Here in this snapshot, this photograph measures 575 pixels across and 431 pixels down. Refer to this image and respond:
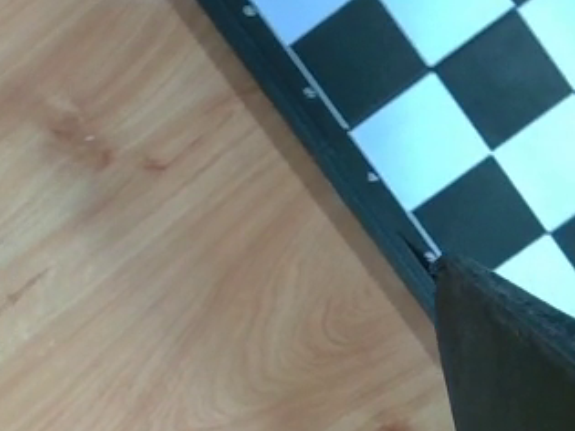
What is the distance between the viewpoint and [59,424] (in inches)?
12.27

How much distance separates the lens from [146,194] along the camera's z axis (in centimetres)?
30.0

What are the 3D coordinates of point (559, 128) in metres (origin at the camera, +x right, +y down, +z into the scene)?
(0.094, -0.031, 0.284)

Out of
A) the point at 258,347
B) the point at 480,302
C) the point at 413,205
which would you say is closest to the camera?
the point at 480,302

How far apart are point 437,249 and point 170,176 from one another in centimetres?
10.2

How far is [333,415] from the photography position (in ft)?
1.04

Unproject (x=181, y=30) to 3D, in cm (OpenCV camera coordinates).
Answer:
(-4.0, -7.0, 29.1)

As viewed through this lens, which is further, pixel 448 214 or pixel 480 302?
pixel 448 214

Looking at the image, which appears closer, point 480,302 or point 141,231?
point 480,302

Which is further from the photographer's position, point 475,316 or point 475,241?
point 475,241

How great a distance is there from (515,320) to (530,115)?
18.3 cm

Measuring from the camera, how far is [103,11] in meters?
0.29

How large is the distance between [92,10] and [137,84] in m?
0.03

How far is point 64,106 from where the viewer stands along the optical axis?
11.53 inches

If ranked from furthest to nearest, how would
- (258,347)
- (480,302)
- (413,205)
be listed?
(258,347) → (413,205) → (480,302)

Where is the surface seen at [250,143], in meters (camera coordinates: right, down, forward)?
(-0.014, -0.028, 0.299)

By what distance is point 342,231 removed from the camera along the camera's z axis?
12.08 inches

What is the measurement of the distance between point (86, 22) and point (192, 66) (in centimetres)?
4.3

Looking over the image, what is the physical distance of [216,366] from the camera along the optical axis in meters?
0.31

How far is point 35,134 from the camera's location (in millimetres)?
294

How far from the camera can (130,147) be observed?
297 mm

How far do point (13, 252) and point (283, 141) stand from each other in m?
0.11
